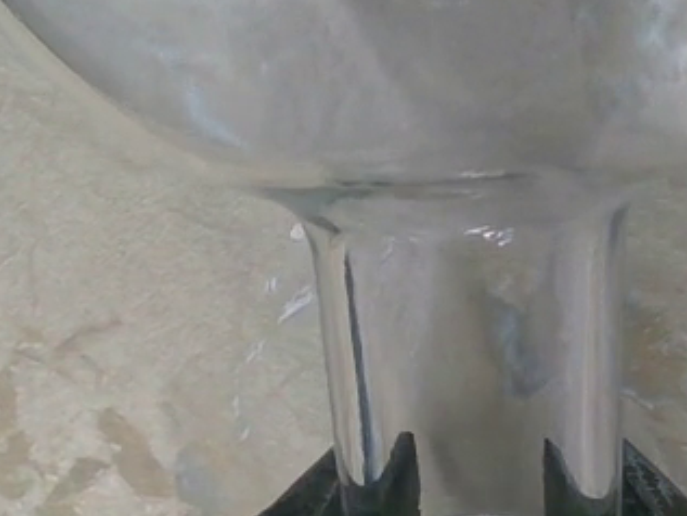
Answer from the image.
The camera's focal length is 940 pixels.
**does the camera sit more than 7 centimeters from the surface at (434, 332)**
Yes

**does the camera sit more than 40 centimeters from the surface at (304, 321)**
No

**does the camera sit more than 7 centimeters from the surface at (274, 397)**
Yes

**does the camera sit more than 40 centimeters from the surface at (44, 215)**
No

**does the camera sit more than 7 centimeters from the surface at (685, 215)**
Yes

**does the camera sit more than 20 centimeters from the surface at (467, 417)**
No

